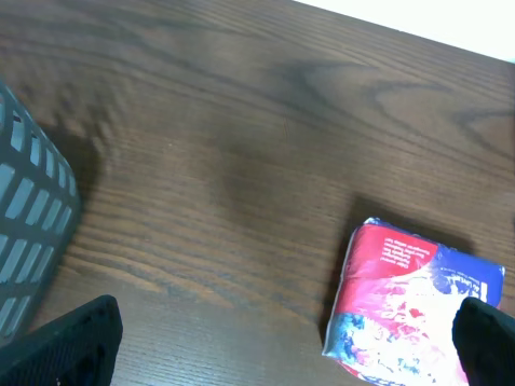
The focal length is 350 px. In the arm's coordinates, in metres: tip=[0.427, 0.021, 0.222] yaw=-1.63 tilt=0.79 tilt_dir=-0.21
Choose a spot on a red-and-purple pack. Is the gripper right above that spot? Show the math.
Red-and-purple pack: pixel (408, 279)
Spot straight below the gripper: (244, 310)
Error right in the picture: about 0.127 m
Error up in the picture: about 0.026 m
Picture right, in the arm's axes = (cos(yaw), sin(yaw)) = (cos(-1.63), sin(-1.63)) = (-0.059, -0.998)
Picture up, in the arm's axes = (-sin(yaw), cos(yaw)) = (0.998, -0.059)
Move = error right * picture right + error up * picture up = 0.127 * (-0.059, -0.998) + 0.026 * (0.998, -0.059) = (0.018, -0.128) m
New position = tip + move = (0.427, 0.021) + (0.018, -0.128) = (0.445, -0.107) m
Length of the move = sqrt(0.018^2 + (-0.128)^2) = 0.129 m
Lined up (within 0.02 m)? 0.129 >= 0.02, so no
